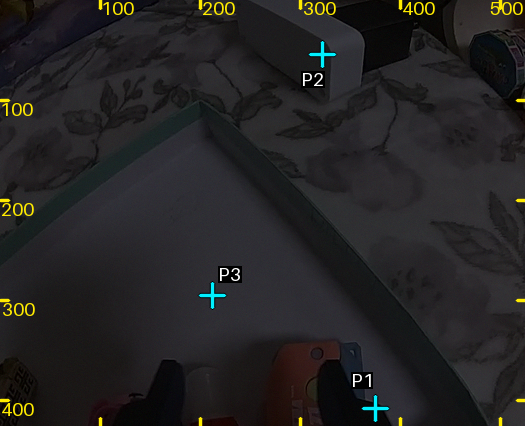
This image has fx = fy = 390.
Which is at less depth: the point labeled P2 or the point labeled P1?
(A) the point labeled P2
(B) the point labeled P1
B
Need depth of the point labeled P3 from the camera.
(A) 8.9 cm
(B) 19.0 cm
B
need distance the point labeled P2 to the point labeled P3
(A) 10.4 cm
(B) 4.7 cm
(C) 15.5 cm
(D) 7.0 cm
C
